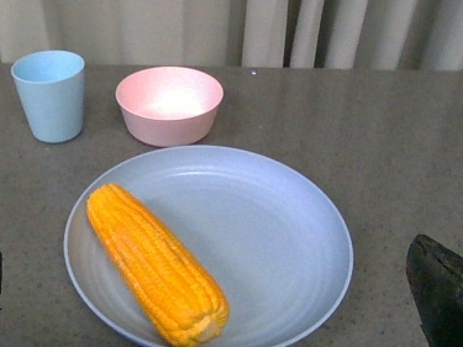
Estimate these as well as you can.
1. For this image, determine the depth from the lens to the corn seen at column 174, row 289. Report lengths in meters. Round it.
approx. 0.32 meters
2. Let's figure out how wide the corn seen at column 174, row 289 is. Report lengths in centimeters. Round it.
approx. 5 centimeters
